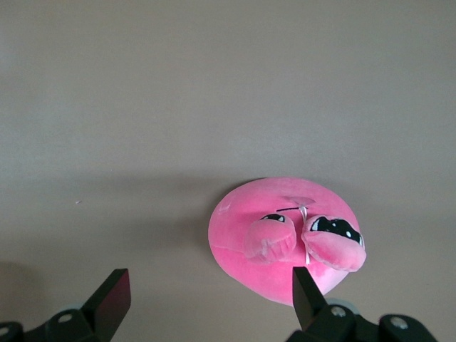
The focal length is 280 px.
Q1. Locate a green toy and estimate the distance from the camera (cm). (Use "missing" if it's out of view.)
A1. missing

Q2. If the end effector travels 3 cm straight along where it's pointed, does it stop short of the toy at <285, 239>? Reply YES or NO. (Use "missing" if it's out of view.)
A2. YES

